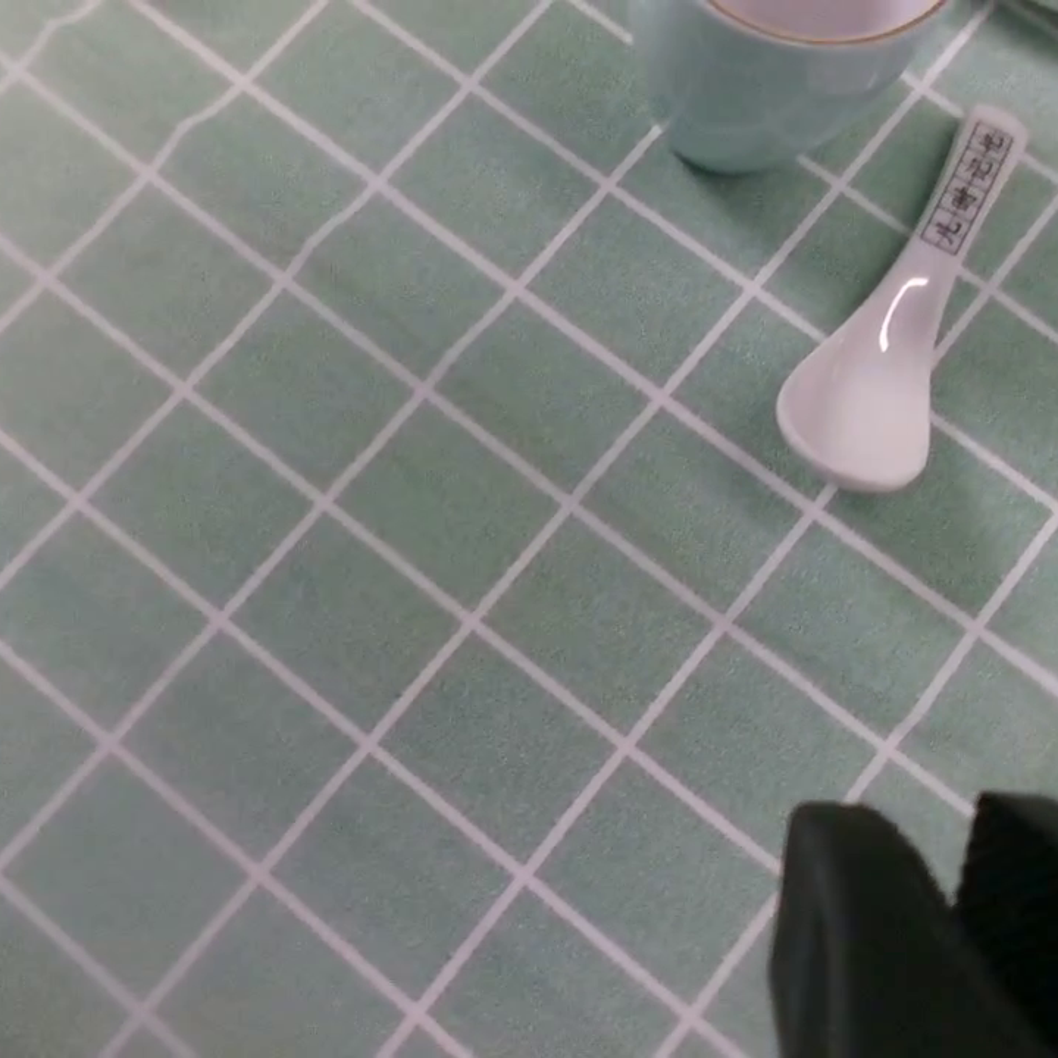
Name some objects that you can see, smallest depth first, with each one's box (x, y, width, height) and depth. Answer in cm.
- light blue cup: [630, 0, 318, 172]; 30.5 cm
- white ceramic spoon: [777, 107, 250, 385]; 32.5 cm

